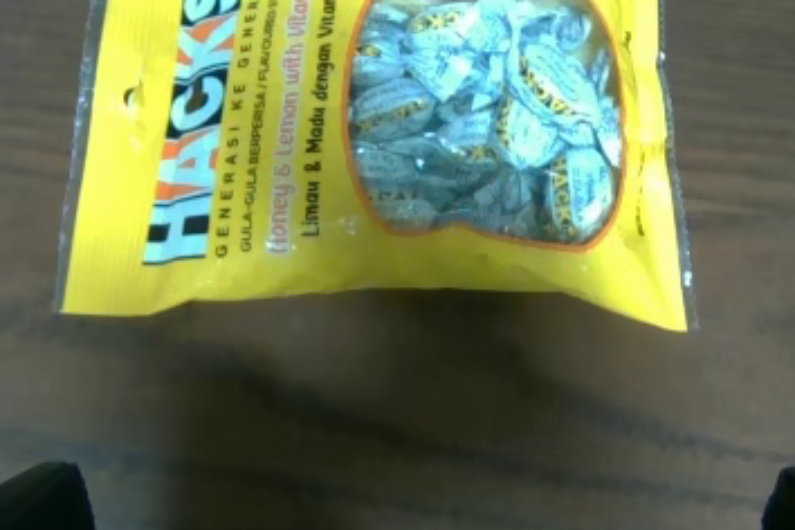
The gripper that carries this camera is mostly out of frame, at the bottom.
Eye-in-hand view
Measured sideways from the fingers, the position of the bag near (358, 131) is 15 millimetres to the left.
For the jaws to point directly at the bag near (358, 131), the camera frame direction is up.
The remaining forward travel before the fingers are even with the bag near (358, 131) is 109 millimetres.
